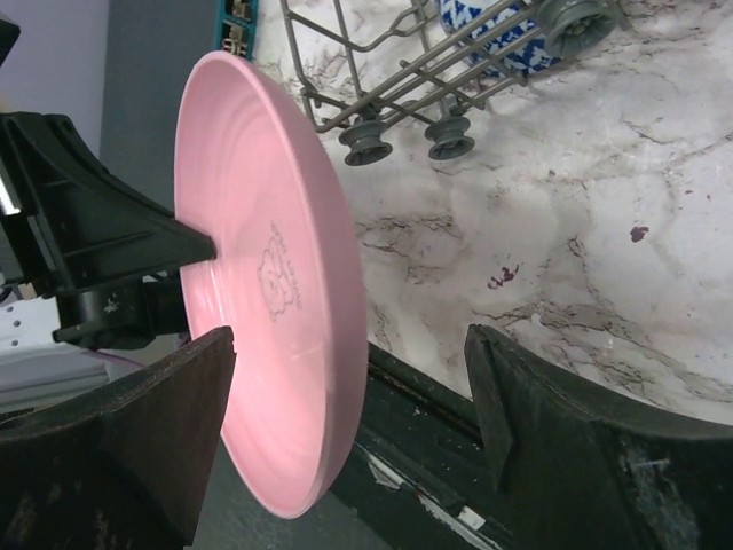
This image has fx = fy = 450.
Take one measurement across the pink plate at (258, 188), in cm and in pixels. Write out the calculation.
Actual size: about 16.2 cm
Edges: (238, 58), (307, 509)
Size in pixels = sqrt((307 - 238)^2 + (509 - 58)^2) = 456 px
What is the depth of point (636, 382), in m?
0.248
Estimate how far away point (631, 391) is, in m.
0.250
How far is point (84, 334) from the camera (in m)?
0.422
